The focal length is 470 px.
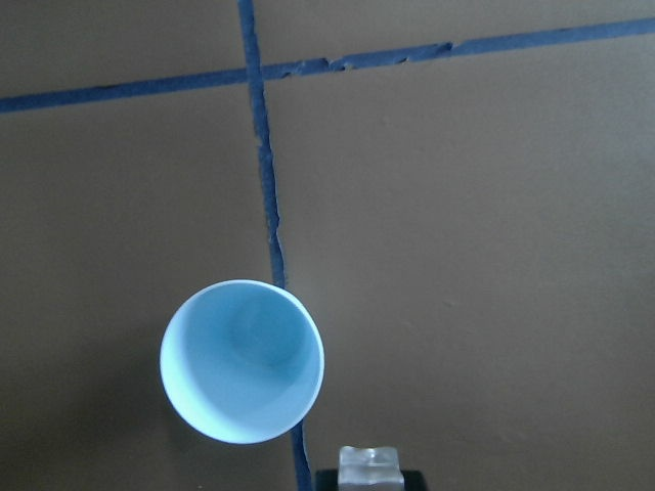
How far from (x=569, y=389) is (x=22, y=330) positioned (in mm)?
357

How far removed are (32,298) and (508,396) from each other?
315 mm

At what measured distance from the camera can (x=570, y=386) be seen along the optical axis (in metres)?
0.305

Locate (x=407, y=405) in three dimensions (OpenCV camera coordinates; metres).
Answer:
(0.051, 0.104, 0.305)

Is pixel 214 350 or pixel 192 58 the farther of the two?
pixel 192 58

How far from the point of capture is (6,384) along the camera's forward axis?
12.05 inches

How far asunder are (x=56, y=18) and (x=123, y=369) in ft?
0.764

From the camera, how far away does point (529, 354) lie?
30.5 cm

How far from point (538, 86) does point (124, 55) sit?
0.270 m

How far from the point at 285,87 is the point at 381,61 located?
0.065 m

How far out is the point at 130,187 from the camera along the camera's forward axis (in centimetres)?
30.7

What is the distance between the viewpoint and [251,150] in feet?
1.006

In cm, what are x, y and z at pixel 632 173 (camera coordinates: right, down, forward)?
(19.8, -4.6, 30.6)

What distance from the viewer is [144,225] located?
307 millimetres

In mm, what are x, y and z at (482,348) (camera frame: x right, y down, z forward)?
(99, 67, 306)

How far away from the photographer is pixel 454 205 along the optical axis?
0.306 m

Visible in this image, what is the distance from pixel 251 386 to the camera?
28.5 cm

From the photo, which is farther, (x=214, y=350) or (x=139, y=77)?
(x=139, y=77)

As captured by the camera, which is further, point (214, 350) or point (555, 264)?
point (555, 264)

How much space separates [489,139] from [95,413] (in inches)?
12.23

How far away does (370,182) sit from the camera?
0.307 m
